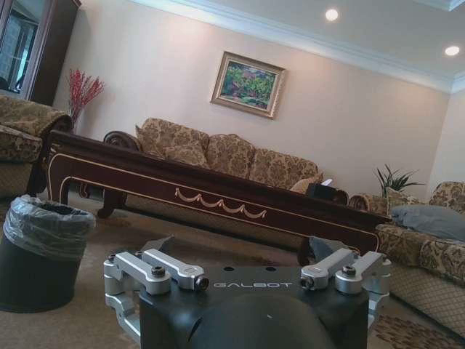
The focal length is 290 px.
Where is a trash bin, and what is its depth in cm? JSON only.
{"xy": [42, 246], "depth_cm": 76.2}
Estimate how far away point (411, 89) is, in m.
3.64
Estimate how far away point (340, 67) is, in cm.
357.7
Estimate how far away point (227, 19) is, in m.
3.48
